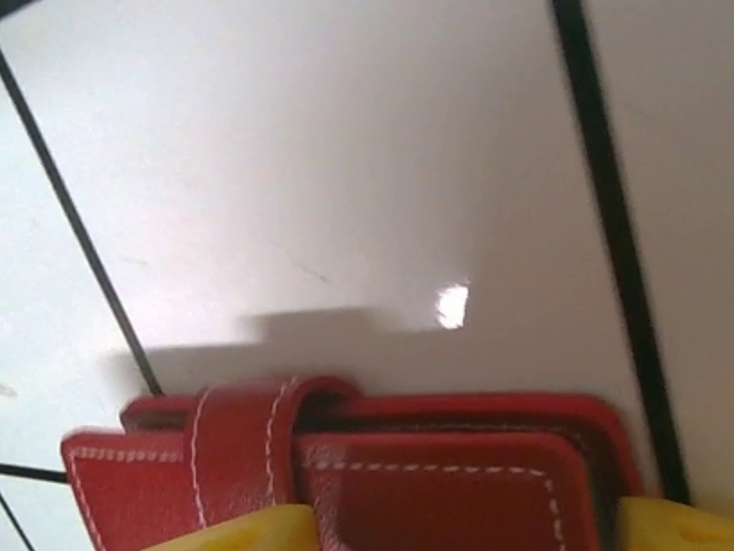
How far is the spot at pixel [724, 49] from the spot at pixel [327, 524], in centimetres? approximately 7.8 cm
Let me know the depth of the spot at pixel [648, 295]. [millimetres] approximately 79 mm
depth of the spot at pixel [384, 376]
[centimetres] approximately 10.8 cm
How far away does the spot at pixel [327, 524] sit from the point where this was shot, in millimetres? approximately 101 mm
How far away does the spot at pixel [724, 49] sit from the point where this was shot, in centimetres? approximately 6.4 cm
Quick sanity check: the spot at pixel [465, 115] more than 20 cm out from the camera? no
